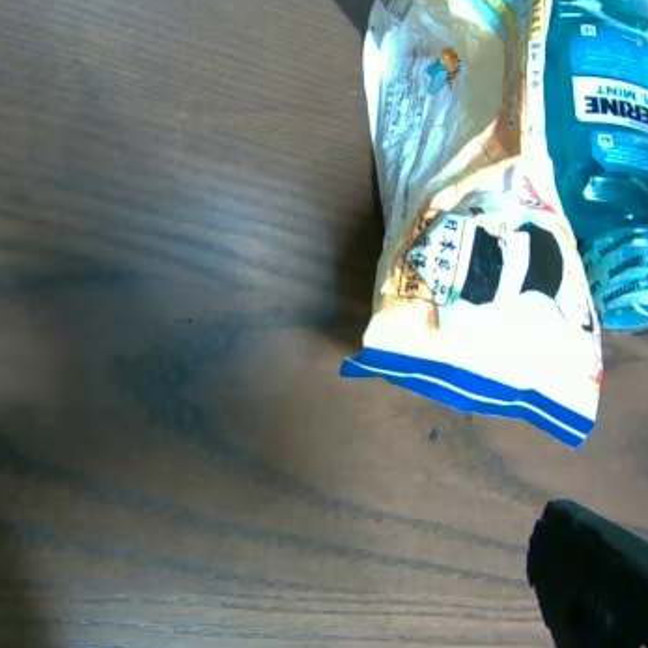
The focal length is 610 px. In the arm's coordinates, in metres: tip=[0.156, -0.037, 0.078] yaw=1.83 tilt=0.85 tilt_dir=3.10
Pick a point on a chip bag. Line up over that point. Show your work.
Chip bag: pixel (480, 338)
Spot straight below the gripper: (132, 533)
Offset right in the picture ≈ 0.089 m
Offset up in the picture ≈ 0.054 m
Picture right, in the arm's axes = (cos(yaw), sin(yaw)) = (cos(1.83), sin(1.83)) = (-0.256, 0.967)
Picture up, in the arm's axes = (-sin(yaw), cos(yaw)) = (-0.967, -0.256)
Move = offset right × picture right + offset up × picture up = 0.089 × (-0.256, 0.967) + 0.054 × (-0.967, -0.256) = (-0.075, 0.072) m
New position = tip + move = (0.156, -0.037) + (-0.075, 0.072) = (0.081, 0.035) m
Distance to move = √((-0.075)² + 0.072²) = 0.104 m
Lined up before the move (within 0.02 m)? 0.104 ≥ 0.02, so no
